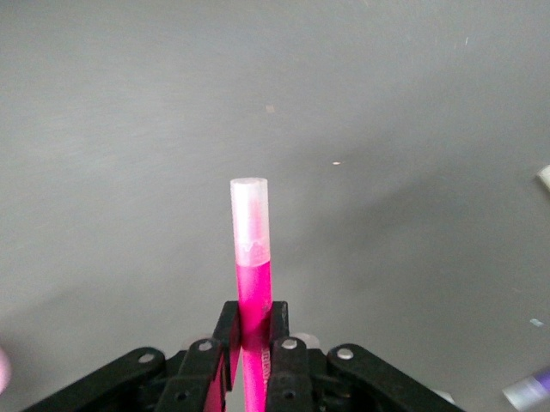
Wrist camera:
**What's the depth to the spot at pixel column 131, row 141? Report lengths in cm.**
28.2 centimeters or so.

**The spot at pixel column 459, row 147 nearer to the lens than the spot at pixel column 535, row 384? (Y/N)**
Y

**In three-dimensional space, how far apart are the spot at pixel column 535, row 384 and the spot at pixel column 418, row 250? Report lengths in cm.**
Straight line: 20.7 centimeters.

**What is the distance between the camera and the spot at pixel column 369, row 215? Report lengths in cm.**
Depth: 30.7 centimeters.

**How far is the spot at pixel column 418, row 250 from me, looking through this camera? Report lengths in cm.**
About 31.7 centimeters from the camera.

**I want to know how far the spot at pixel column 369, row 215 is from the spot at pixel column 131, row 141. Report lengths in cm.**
Estimated: 21.9 centimeters.

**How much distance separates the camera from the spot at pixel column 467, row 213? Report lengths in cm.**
The spot at pixel column 467, row 213 sits about 31.1 centimeters away.

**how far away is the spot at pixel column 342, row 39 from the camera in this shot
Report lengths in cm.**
It's about 27.2 centimeters away.

